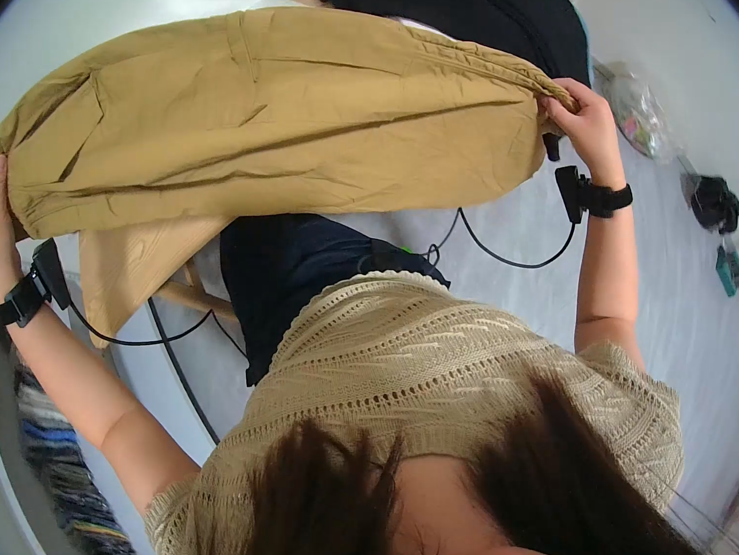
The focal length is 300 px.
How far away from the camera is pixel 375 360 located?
0.731 ft

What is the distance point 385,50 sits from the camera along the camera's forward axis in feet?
0.598

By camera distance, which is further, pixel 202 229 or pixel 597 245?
pixel 202 229

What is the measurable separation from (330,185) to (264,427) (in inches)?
8.77

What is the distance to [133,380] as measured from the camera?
3.525 feet

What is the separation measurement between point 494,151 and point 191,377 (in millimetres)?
1339

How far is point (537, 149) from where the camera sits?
1.001 ft

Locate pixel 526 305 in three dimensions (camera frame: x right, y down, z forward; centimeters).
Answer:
(57.4, 9.7, 99.2)

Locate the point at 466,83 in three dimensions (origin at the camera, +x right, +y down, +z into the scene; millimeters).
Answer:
(85, -174, 218)

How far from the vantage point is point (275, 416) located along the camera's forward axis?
202 millimetres

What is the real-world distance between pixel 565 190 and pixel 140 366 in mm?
1560

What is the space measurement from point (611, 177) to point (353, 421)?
33.8 cm

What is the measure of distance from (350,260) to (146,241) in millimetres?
355

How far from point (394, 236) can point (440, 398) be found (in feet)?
3.026

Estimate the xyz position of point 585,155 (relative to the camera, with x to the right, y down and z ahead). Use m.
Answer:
(0.226, -0.132, 0.238)

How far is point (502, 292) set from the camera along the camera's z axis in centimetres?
100.6

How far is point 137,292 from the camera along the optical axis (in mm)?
386

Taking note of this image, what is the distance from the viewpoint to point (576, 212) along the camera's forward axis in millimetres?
307

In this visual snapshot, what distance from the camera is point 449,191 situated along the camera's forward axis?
35.6 cm
